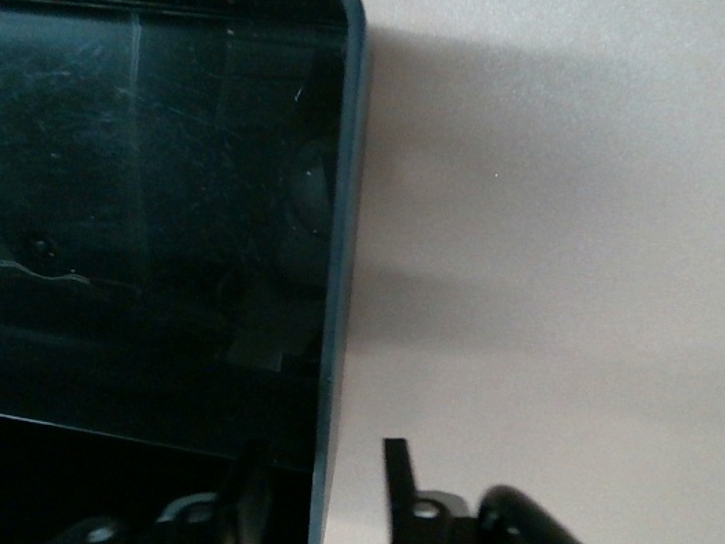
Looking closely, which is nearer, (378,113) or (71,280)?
(378,113)

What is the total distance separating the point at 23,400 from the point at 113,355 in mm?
71

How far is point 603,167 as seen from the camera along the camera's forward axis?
214mm

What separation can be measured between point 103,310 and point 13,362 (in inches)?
2.84

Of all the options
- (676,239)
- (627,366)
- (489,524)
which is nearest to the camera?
(489,524)

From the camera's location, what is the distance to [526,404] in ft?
0.859

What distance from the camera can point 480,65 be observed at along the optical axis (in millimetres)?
206

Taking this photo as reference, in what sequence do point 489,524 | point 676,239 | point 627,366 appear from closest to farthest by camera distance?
point 489,524 < point 676,239 < point 627,366

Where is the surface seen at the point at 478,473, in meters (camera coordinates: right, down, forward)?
(0.062, 0.108, 0.282)

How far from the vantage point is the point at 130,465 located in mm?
279

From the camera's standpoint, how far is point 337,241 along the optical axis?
0.138 metres

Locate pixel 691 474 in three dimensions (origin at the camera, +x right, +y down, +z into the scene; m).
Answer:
(0.165, 0.102, 0.264)

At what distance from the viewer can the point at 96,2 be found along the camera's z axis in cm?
21.5

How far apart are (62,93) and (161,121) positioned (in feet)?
0.153

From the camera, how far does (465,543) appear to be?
0.111 meters

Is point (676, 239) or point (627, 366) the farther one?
point (627, 366)

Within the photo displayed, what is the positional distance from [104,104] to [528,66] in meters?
0.181

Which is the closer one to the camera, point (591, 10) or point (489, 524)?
point (489, 524)

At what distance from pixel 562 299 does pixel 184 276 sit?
17.7 centimetres

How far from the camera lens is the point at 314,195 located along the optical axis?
0.769ft

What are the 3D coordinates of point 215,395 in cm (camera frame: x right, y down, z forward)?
(-7.7, 6.5, 27.7)

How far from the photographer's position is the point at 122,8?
0.711ft

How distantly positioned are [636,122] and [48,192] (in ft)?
0.846
